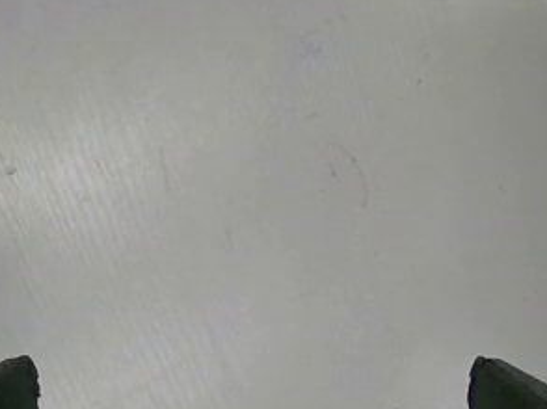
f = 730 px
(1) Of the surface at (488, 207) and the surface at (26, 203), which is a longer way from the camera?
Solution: surface at (488, 207)
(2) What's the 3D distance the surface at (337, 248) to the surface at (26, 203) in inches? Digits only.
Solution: 7.2
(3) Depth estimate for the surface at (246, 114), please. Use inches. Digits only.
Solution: 16.1
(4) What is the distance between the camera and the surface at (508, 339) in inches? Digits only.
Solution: 20.5
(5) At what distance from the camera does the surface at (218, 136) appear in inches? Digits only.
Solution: 15.7
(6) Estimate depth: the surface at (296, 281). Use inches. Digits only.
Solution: 16.8
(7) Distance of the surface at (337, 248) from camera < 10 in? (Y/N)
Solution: N
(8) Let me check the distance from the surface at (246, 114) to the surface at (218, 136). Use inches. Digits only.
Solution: 0.8
